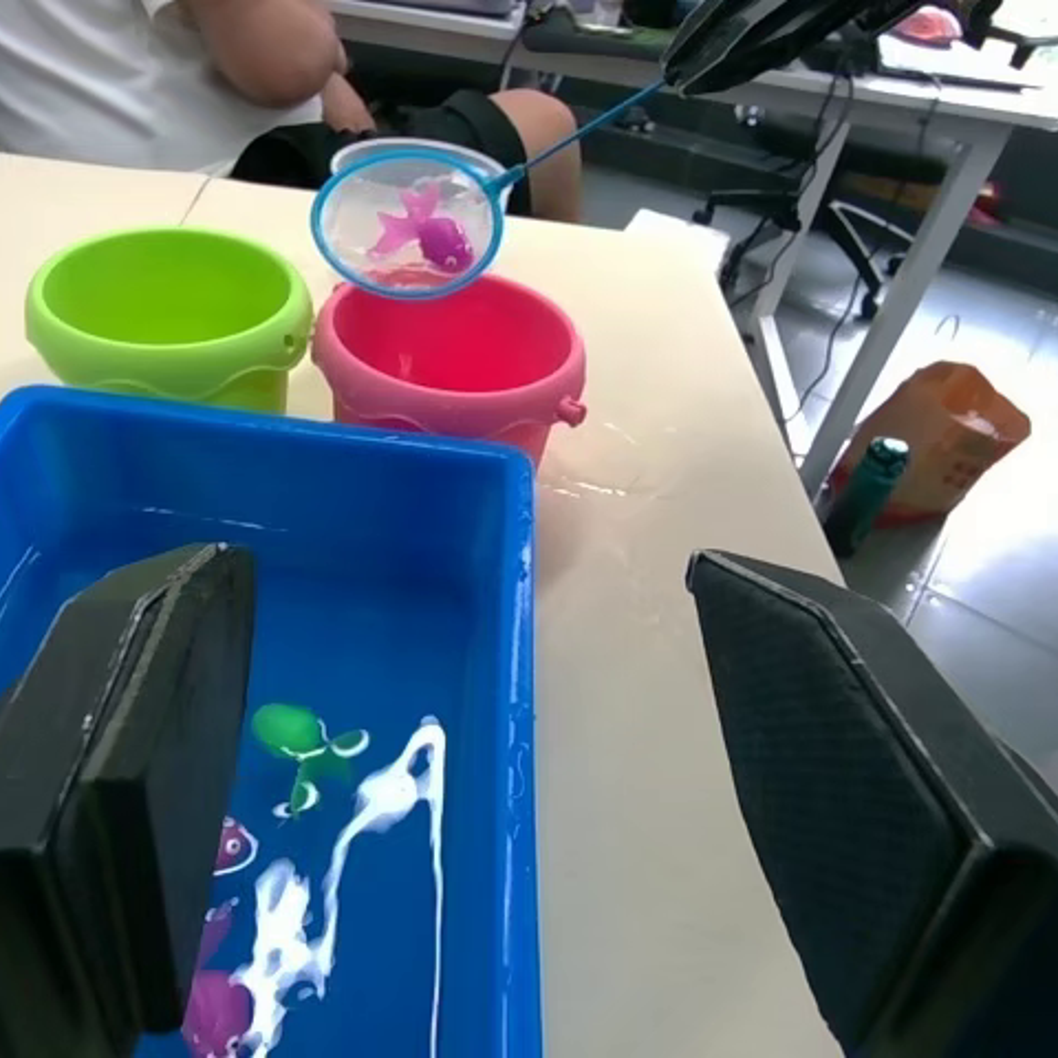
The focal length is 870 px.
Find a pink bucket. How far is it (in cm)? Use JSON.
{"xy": [479, 362], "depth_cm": 43.7}
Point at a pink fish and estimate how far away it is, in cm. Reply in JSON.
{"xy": [439, 236], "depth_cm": 36.6}
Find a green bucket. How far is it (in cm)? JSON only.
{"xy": [186, 314], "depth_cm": 43.6}
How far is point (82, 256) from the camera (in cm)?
39.8
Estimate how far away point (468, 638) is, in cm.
34.3
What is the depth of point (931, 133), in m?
1.12
